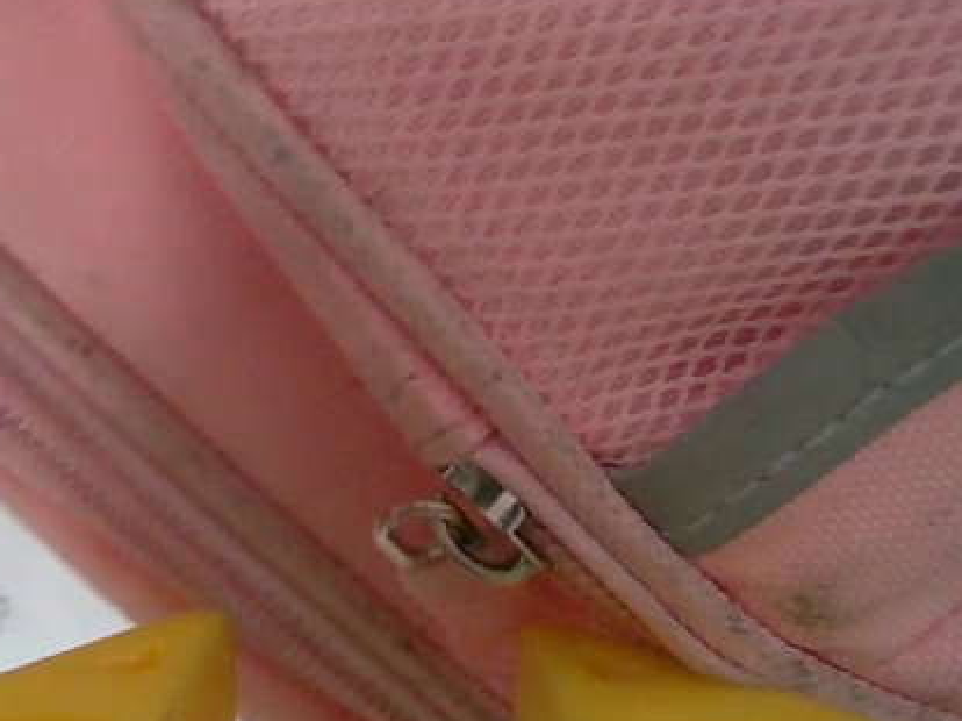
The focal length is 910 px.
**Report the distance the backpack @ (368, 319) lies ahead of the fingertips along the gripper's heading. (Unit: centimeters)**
1.4

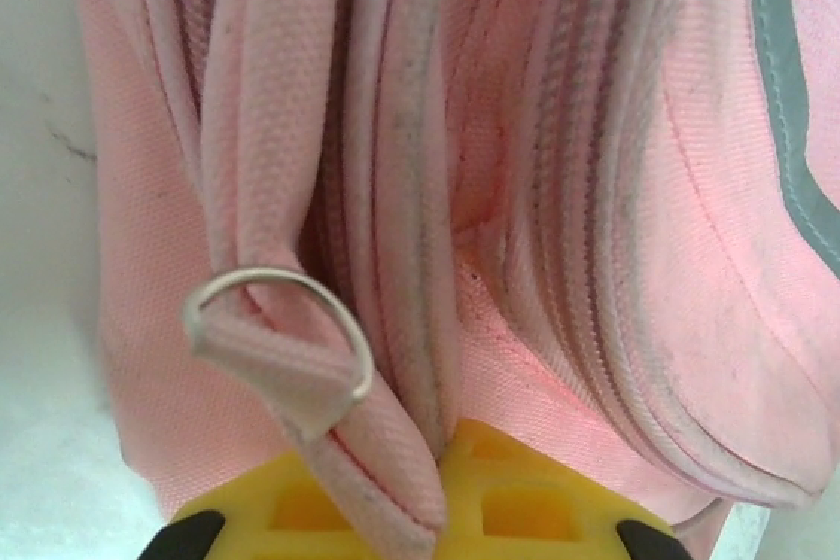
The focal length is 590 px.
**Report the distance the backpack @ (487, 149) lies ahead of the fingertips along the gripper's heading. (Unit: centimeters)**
1.8

